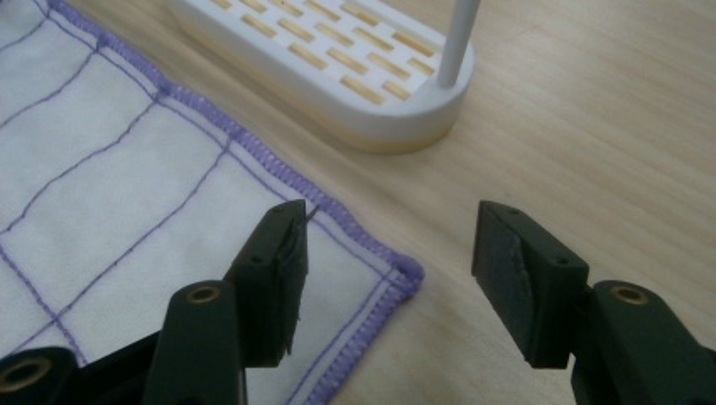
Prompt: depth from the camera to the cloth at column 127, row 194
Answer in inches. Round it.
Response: Roughly 6 in from the viewpoint.

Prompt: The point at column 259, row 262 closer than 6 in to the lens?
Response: yes

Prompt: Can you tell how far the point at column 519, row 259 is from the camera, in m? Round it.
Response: It's roughly 0.08 m from the lens.

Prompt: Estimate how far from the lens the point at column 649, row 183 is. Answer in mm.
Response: I'd say 148 mm.

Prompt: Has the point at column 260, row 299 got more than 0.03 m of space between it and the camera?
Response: yes

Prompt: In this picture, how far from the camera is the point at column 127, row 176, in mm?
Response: Its depth is about 149 mm.

